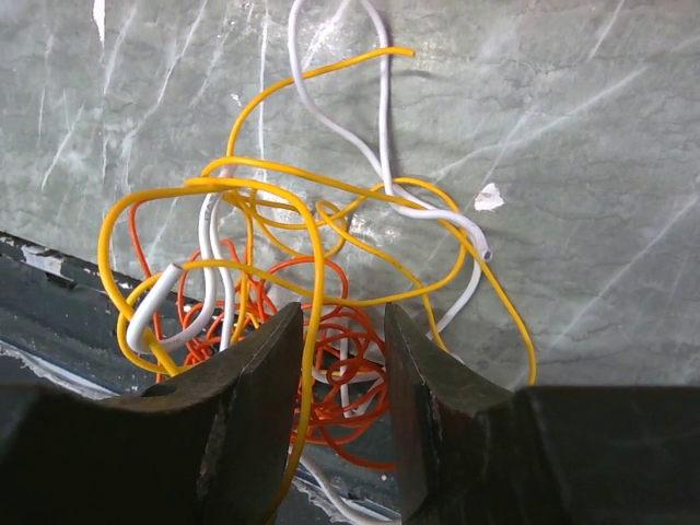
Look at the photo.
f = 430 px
whether pixel (22, 339) is farther from the viewer than pixel (452, 181)
Write 1 for yes and 0 for no. 1
Give me the range from the camera to pixel (329, 462). In m, please. Around 0.186 m
How far is pixel (22, 339) away from pixel (150, 225) in m? Around 0.122 m
How far does the camera sit from pixel (83, 282) in m? Around 0.217 m
From the camera, how far is pixel (112, 338) in m? Around 0.218 m
i need the depth for pixel (150, 225)
In m, please. Around 0.195 m
Find the distance between pixel (94, 338) and the camera. In m, please. Around 0.223 m
